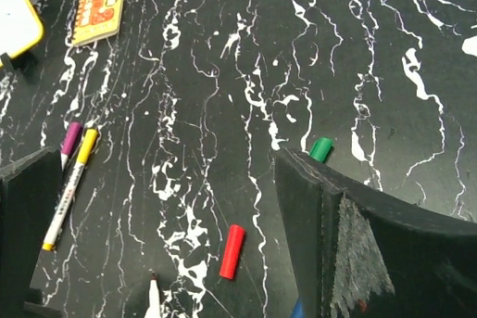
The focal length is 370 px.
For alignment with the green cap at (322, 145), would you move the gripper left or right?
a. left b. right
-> b
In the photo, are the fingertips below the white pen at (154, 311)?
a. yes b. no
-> b
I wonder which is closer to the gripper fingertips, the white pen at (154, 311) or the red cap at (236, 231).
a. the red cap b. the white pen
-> a
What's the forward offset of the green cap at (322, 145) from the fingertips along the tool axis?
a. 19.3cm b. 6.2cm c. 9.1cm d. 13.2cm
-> c
